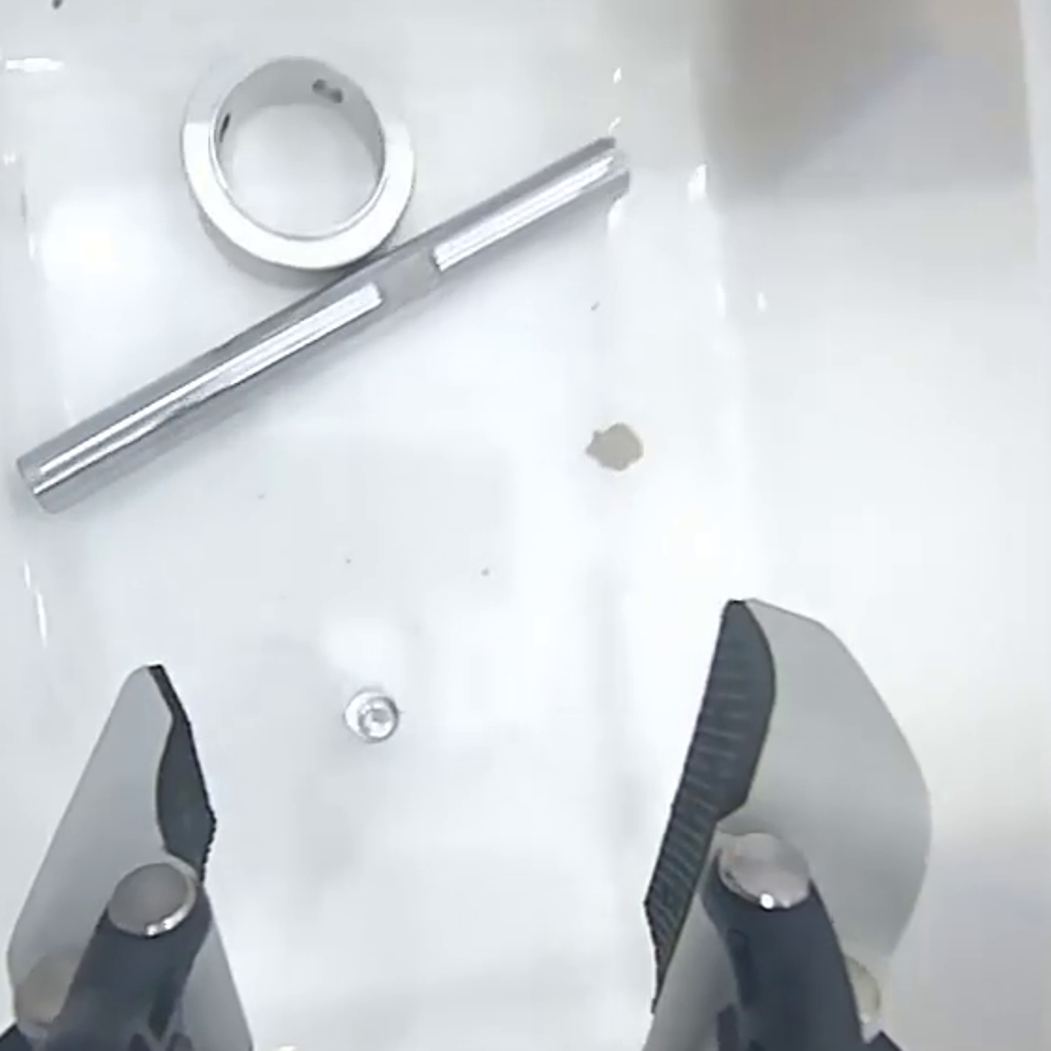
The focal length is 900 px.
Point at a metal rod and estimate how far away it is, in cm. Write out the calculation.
Location: (213, 385)
Opposite edges: (29, 489), (621, 155)
Size in the image = √((621 − 29)² + (489 − 155)²) = 680 px
Physical size ≈ 16.2 cm
Depth = focal length × physical size ÷ size in the image = 900 × 16.2 ÷ 680 = 21.4 cm
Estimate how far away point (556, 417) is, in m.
0.224
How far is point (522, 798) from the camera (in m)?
0.229
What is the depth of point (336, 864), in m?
0.221
